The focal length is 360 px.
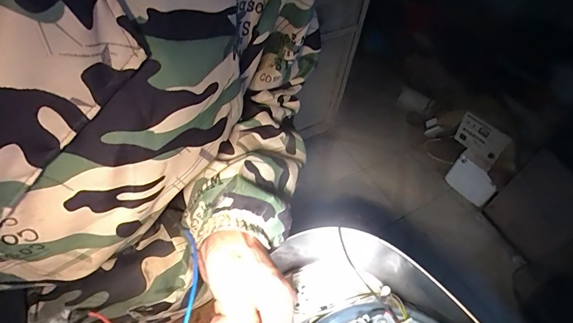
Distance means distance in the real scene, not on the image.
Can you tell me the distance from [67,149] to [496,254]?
1.423 meters

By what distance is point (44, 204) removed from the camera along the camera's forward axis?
8.67 inches

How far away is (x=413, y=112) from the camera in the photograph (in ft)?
5.574

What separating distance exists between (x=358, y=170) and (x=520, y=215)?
61.6cm

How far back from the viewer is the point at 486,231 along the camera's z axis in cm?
136.1

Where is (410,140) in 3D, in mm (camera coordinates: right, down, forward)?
(591, -100, 1724)

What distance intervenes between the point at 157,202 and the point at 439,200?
4.355 ft

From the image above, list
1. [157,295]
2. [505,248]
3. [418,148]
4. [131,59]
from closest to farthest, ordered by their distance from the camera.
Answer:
[131,59], [157,295], [505,248], [418,148]

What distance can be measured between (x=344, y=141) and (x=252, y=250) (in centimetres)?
142.3

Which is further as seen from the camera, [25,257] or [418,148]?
[418,148]

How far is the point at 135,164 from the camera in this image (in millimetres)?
235

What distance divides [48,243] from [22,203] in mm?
43

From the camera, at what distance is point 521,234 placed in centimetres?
127.4

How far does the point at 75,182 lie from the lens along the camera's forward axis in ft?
0.731

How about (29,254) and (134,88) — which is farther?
(29,254)

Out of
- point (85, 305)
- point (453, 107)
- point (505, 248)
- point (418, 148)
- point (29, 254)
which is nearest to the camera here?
point (29, 254)

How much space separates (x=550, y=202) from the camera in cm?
110.4

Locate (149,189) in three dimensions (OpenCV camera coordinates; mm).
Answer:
(-98, 20, 257)

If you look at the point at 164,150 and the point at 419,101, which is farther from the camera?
the point at 419,101

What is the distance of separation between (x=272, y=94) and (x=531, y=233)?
4.080ft

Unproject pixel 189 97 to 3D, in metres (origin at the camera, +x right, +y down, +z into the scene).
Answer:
(-0.062, -0.041, 0.230)

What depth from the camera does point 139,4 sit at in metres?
0.198

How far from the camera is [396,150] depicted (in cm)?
155.6
